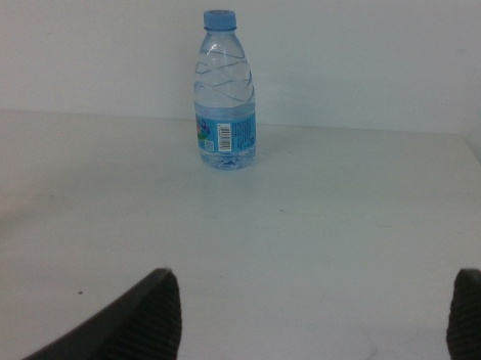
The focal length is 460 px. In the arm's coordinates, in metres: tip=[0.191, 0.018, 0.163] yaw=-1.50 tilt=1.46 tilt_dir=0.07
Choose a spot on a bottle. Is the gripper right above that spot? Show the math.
Bottle: at (224, 92)
Spot straight below the gripper: below the picture
Error right in the picture ≈ -0.078 m
Error up in the picture ≈ 0.378 m
Picture right, in the arm's axes = (cos(yaw), sin(yaw)) = (cos(-1.50), sin(-1.50)) = (0.071, -0.997)
Picture up, in the arm's axes = (-sin(yaw), cos(yaw)) = (0.997, 0.071)
Move = error right · picture right + error up · picture up = -0.078 · (0.071, -0.997) + 0.378 · (0.997, 0.071) = (0.371, 0.105) m
New position = tip + move = (0.191, 0.018) + (0.371, 0.105) = (0.562, 0.123) m
Length of the move = √(0.371² + 0.105²) = 0.386 m
Lined up (within 0.02 m)? 0.386 ≥ 0.02, so no
